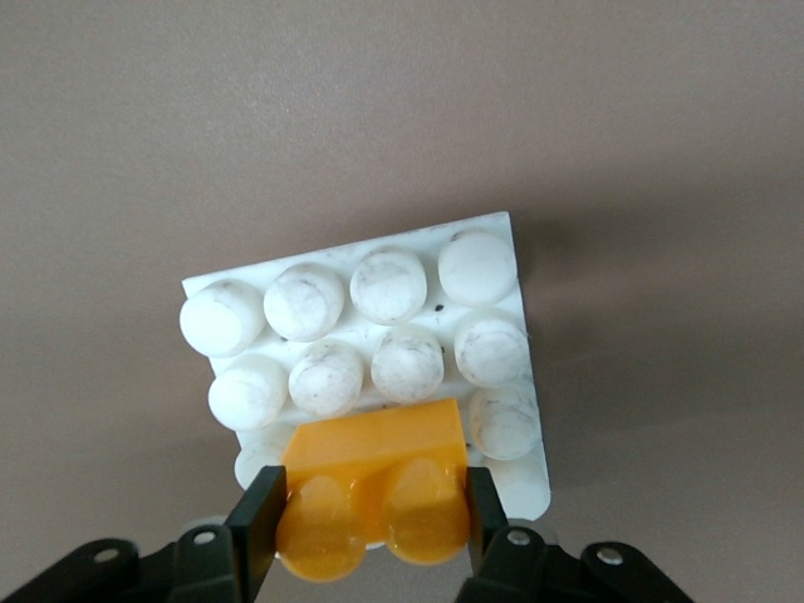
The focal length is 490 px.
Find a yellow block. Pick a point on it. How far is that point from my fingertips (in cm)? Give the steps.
Where the fingertips would meet: pixel (375, 491), depth ≈ 16.4 cm
Yellow block: pixel (378, 476), depth ≈ 15.5 cm
Ahead = object depth - fingertip depth = 15.5 - 16.4 = -0.9 cm
Right of the fingertips ≈ 0.2 cm
Down from the fingertips ≈ -0.8 cm
Straight-line distance = sqrt(ahead^2 + right^2 + down^2) = sqrt((-0.9)^2 + 0.2^2 + (-0.8)^2) = 1.2 cm
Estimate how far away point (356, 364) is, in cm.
18.3
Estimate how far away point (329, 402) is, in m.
0.182
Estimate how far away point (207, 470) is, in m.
0.222
